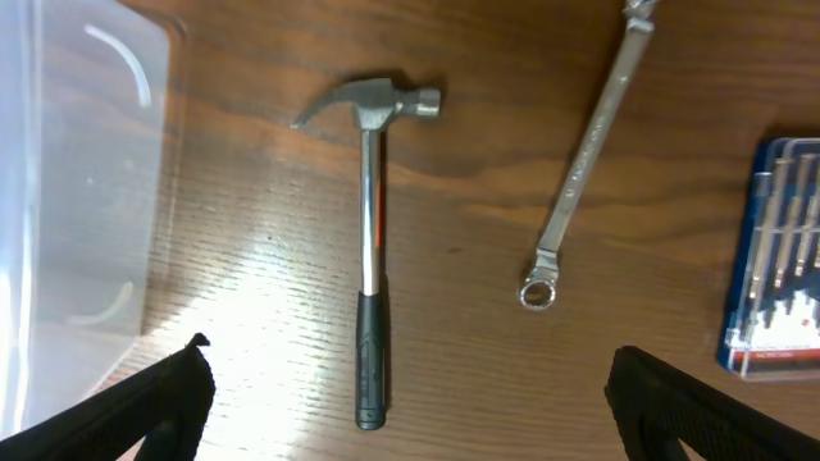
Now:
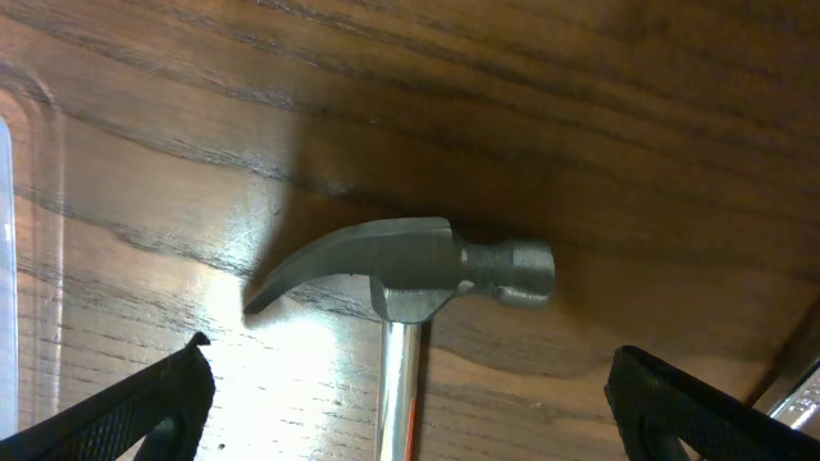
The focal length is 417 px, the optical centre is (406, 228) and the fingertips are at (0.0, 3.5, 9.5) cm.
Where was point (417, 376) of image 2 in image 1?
[380, 167]
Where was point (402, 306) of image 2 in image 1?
[368, 119]
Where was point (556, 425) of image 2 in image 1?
[461, 207]
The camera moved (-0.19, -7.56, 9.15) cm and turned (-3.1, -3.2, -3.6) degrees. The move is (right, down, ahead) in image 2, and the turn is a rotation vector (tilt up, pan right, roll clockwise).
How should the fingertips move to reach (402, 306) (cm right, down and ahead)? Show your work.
Match in image 1: (368, 119)
Lens distortion: small
Without the rotation = (368, 119) rotated by (3.1, 3.2, 3.6) degrees = (399, 93)
Shift in y = 93 - 306 = -213 px
Pixels from centre = 93 - 228 = -135 px
Depth = (focal length * move down - pixels from centre * move ahead) / shift = (417 * (-7.56) - (-135) * 9.15) / (-213) = (-3152.52 - (-1235.25)) / (-213) = -1917.27 / (-213) = 9.0 cm
Right of the camera = (x - centre x) * depth / focal length = (402 - 406) * 9.0 / 417 = -0.1 cm
Down from the camera = (y - centre y) * depth / focal length = (306 - 228) * 9.0 / 417 = 1.7 cm
Offset = (right, down, depth) - fingertips = (-0.1, 1.7, 9.0) - (0.0, 3.5, 9.5) = (-0.1, -1.8, -0.5) cm
Would closing now pinch that exact spot? no
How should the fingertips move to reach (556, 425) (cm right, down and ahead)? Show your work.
Match in image 1: (461, 207)
Lens distortion: small
Without the rotation = (461, 207) rotated by (3.1, 3.2, 3.6) degrees = (487, 188)
Shift in y = 188 - 425 = -237 px
Pixels from centre = 188 - 228 = -40 px
Depth = (focal length * move down - pixels from centre * move ahead) / shift = (417 * (-7.56) - (-40) * 9.15) / (-237) = (-3152.52 - (-366)) / (-237) = -2786.52 / (-237) = 11.8 cm
Right of the camera = (x - centre x) * depth / focal length = (556 - 406) * 11.8 / 417 = 4.2 cm
Down from the camera = (y - centre y) * depth / focal length = (425 - 228) * 11.8 / 417 = 5.6 cm
Offset = (right, down, depth) - fingertips = (4.2, 5.6, 11.8) - (0.0, 3.5, 9.5) = (4.2, 2.1, 2.3) cm
Would closing now pinch that exact spot? no
